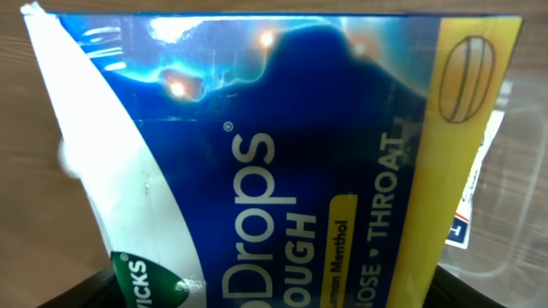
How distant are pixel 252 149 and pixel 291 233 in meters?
0.021

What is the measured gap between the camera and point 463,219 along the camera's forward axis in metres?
0.243

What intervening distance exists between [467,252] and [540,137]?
0.113m

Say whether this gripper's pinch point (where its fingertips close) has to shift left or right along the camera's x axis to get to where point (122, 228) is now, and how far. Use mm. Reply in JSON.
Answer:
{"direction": "left", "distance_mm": 33}

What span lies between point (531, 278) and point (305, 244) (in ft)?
0.932

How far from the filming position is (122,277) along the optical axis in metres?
0.064

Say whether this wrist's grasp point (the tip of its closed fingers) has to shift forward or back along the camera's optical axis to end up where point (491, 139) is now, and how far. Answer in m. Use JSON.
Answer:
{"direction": "forward", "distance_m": 0.141}

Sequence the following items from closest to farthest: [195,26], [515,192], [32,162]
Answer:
[195,26]
[515,192]
[32,162]

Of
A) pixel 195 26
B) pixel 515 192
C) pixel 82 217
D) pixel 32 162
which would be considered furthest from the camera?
pixel 32 162

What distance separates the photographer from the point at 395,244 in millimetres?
60

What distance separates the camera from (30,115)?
39.6 centimetres

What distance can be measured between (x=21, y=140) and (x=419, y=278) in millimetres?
526

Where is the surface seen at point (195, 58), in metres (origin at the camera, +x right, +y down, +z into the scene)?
(-0.014, -0.017, 0.050)

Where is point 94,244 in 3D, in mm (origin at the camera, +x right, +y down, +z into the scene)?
(-236, 122, 368)

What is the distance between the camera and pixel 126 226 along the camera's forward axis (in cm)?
6.0

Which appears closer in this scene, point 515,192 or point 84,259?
point 515,192

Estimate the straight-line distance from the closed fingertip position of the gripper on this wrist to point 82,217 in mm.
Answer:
381

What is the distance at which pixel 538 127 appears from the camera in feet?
0.743

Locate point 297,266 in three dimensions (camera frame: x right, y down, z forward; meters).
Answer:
(0.006, 0.026, 0.062)

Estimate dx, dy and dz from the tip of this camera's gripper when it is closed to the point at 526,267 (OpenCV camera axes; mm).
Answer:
(214, 62, 137)

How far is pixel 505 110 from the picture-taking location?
0.232 m

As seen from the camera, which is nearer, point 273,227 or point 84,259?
point 273,227

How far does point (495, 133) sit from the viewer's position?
0.771ft

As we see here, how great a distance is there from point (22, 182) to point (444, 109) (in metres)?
0.534

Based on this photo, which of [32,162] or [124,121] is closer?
[124,121]

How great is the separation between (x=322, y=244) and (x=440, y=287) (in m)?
0.028

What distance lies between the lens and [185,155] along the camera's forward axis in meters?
0.055
